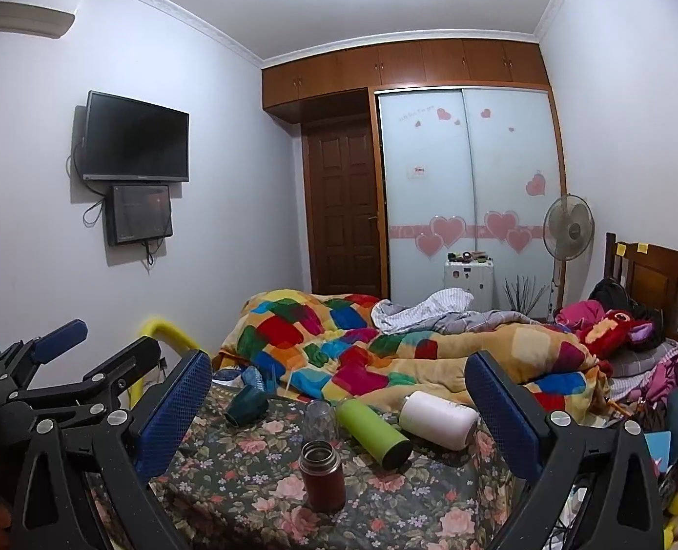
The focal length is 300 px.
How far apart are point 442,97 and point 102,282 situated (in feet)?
8.587

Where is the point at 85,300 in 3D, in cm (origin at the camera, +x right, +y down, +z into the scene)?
(-116.4, 12.5, 102.0)

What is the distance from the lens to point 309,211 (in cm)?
322.3

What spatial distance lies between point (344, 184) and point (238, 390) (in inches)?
100.16

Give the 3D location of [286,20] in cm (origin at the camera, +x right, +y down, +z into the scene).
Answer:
(-39.2, -194.4, 166.8)

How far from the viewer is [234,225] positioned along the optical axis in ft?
7.191

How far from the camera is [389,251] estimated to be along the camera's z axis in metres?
2.444

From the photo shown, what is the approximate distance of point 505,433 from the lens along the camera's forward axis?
8.8cm

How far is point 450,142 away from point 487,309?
130.4cm

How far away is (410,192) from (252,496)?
89.48 inches

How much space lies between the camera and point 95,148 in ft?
3.134

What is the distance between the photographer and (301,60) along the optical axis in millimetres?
2261

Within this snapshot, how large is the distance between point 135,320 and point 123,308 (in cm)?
10.4

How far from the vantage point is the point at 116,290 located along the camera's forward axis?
3.952 ft

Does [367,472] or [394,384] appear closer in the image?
[367,472]

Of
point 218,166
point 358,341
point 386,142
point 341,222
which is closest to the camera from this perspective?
point 358,341

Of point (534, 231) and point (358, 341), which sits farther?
point (534, 231)

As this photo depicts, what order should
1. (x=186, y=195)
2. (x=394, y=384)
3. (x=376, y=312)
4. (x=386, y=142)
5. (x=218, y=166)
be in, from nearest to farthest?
(x=394, y=384) → (x=376, y=312) → (x=186, y=195) → (x=218, y=166) → (x=386, y=142)

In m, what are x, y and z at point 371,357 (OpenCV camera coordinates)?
(0.113, 0.284, 1.016)

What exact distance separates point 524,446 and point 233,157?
8.003 ft

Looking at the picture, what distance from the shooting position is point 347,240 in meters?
3.159

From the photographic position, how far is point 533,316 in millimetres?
2057

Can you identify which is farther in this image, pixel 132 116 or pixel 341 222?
pixel 341 222
